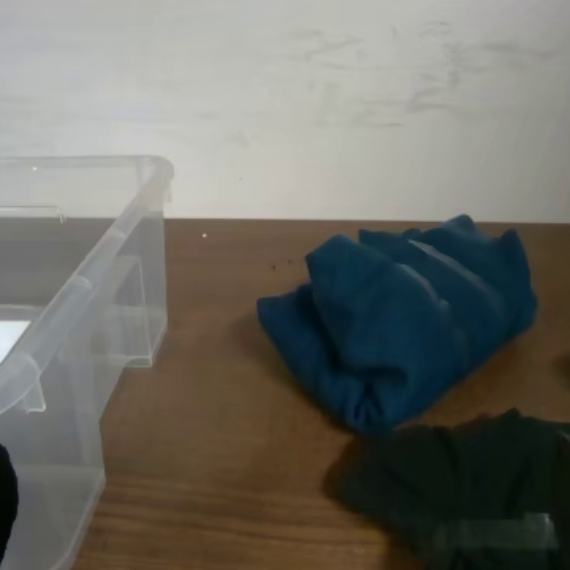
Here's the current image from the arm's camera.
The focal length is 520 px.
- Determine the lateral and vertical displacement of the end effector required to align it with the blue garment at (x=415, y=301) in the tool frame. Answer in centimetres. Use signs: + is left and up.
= -9.3, -6.6
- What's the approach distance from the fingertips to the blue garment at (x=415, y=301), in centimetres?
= 20.4
